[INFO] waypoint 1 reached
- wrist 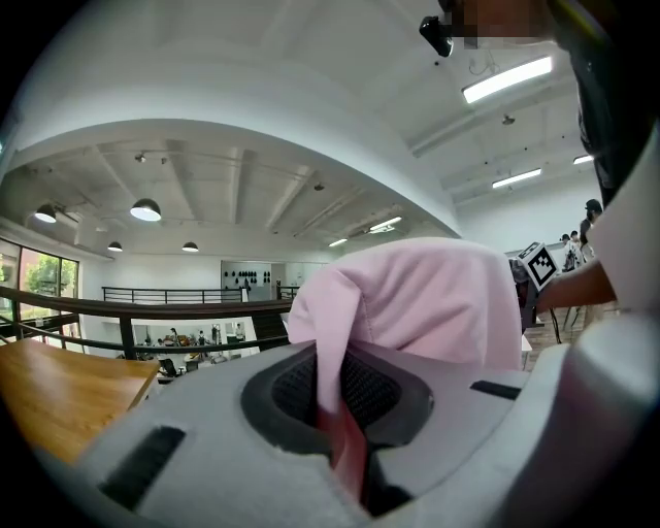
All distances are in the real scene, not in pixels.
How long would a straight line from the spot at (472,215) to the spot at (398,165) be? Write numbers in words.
Three hundred seventy-six centimetres
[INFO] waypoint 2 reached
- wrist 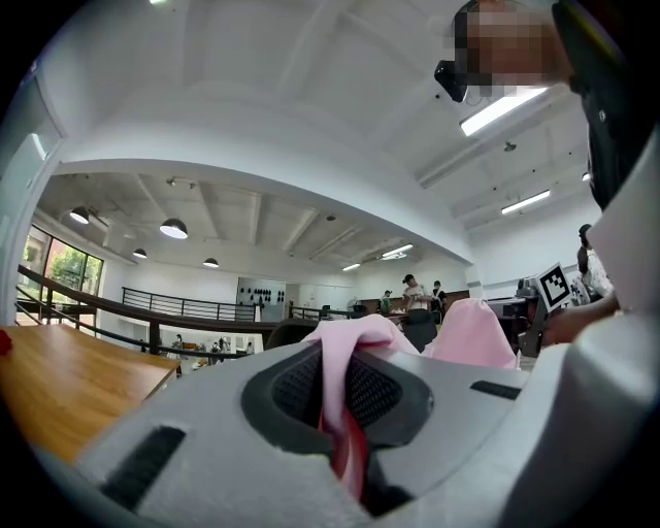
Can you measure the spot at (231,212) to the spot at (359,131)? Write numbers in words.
Four hundred thirty centimetres
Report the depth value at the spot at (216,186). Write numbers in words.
Three hundred twenty-one centimetres
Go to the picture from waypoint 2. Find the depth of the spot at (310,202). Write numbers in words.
One hundred sixty-two centimetres
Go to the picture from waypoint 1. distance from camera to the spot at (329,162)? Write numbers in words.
One hundred thirty-four centimetres
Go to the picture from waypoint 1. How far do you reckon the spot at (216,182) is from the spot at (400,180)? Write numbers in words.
Four hundred forty-three centimetres
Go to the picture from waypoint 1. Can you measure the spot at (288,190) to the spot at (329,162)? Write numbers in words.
Three hundred thirty-four centimetres
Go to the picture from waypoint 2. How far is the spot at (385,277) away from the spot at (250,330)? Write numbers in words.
Six hundred five centimetres
